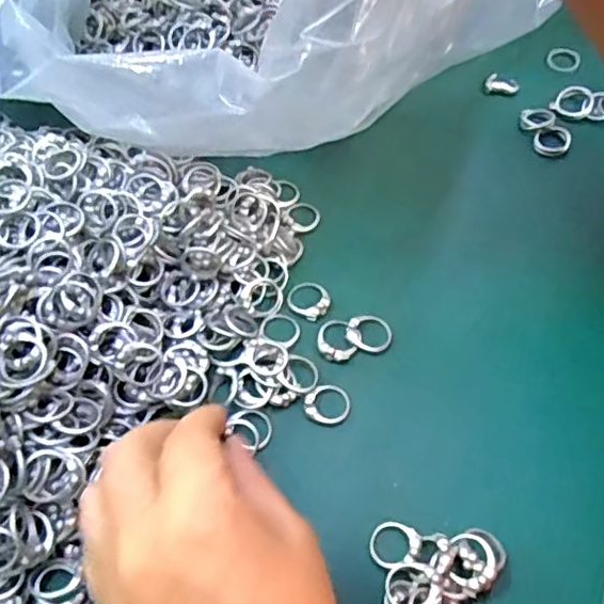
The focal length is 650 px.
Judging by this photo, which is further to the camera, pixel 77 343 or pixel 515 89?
pixel 515 89

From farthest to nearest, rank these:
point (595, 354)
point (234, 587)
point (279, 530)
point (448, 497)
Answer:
point (595, 354) → point (448, 497) → point (279, 530) → point (234, 587)

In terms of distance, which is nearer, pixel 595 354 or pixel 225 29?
pixel 595 354

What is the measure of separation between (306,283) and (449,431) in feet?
0.356

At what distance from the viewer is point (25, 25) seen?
13.69 inches

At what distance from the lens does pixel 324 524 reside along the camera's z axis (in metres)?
0.292

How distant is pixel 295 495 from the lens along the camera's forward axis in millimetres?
299

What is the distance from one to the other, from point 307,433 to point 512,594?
0.113 meters

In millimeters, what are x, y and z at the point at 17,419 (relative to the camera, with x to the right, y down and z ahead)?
(-120, 50, 275)

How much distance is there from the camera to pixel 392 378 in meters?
0.328

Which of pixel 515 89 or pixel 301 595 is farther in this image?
pixel 515 89

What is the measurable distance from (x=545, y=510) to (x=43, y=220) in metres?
0.268

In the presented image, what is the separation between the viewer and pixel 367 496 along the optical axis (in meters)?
0.299

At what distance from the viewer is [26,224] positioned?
1.020ft

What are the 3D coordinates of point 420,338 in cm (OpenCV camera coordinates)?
(6.2, 1.9, 33.8)

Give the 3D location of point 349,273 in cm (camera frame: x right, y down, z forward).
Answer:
(2.6, -1.5, 35.8)

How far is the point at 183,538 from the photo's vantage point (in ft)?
0.658

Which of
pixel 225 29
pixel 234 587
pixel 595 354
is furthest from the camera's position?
pixel 225 29

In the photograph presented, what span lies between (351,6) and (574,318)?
199 mm

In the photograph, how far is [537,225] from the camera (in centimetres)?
37.4

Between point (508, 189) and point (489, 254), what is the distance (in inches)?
1.91

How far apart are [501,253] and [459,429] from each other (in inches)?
4.25

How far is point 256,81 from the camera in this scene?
0.255 meters
